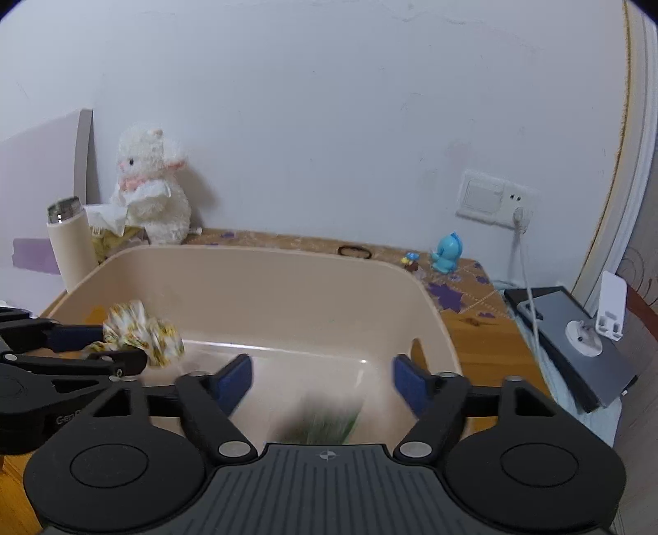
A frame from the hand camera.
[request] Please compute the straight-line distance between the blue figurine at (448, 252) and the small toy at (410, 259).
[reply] 6.9cm
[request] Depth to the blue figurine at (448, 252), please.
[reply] 50.1cm
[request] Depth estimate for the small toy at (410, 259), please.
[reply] 52.3cm
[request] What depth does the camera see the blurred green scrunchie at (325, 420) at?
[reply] 26.3cm
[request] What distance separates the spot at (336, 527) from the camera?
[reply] 3.7cm
